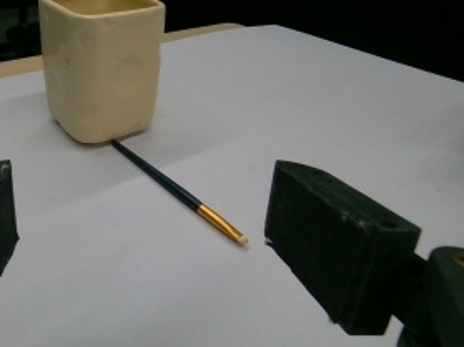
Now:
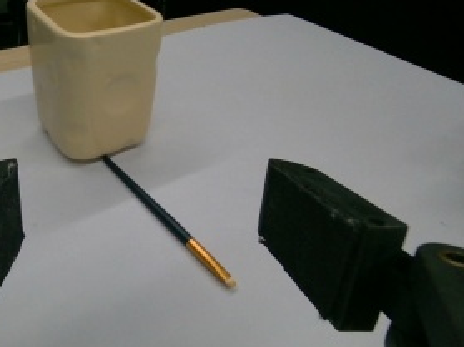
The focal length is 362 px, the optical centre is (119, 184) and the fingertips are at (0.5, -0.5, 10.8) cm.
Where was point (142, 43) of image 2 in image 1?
[147, 27]
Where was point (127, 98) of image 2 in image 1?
[134, 81]
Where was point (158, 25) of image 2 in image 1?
[162, 12]
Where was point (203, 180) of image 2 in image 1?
[209, 158]
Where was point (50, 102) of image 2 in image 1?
[62, 87]
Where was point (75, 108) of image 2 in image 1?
[86, 89]
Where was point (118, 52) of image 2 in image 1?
[126, 34]
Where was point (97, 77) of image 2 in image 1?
[107, 57]
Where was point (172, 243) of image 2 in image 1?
[181, 212]
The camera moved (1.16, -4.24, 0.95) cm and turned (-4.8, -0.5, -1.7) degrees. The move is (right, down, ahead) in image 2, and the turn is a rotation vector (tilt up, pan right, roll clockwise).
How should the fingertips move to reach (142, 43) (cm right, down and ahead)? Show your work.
Same point in image 1: (147, 27)
Lens distortion: small
With the camera's turn undone = (147, 27) rotated by (4.8, 0.5, 1.7) degrees = (157, -10)
Disparity in y = -10 - 43 = -53 px
Pixels from centre = -10 - 184 = -194 px
Depth = (focal length * move down - pixels from centre * move ahead) / disparity = (362 * (-4.24) - (-194) * 0.95) / (-53) = (-1534.88 - (-184.3)) / (-53) = -1350.58 / (-53) = 25.5 cm
Right of the camera = (x - centre x) * depth / focal length = (142 - 119) * 25.5 / 362 = 1.6 cm
Down from the camera = (y - centre y) * depth / focal length = (43 - 184) * 25.5 / 362 = -9.9 cm
From the fingertips = (right, down, depth) - fingertips = (1.6, -9.9, 25.5) - (0.5, -0.5, 10.8) = (1.1, -9.4, 14.7) cm
Between the fingers? no
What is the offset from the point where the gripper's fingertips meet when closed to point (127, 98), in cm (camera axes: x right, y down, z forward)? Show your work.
Same point in image 1: (134, 81)
Lens distortion: small
With the camera's turn undone = (134, 81) rotated by (4.8, 0.5, 1.7) degrees = (141, 48)
Disparity in y = 48 - 98 = -50 px
Pixels from centre = 48 - 184 = -136 px
Depth = (focal length * move down - pixels from centre * move ahead) / disparity = (362 * (-4.24) - (-136) * 0.95) / (-50) = (-1534.88 - (-129.2)) / (-50) = -1405.68 / (-50) = 28.1 cm
Right of the camera = (x - centre x) * depth / focal length = (127 - 119) * 28.1 / 362 = 0.6 cm
Down from the camera = (y - centre y) * depth / focal length = (98 - 184) * 28.1 / 362 = -6.7 cm
From the fingertips = (right, down, depth) - fingertips = (0.6, -6.7, 28.1) - (0.5, -0.5, 10.8) = (0.1, -6.2, 17.3) cm
Between the fingers? no
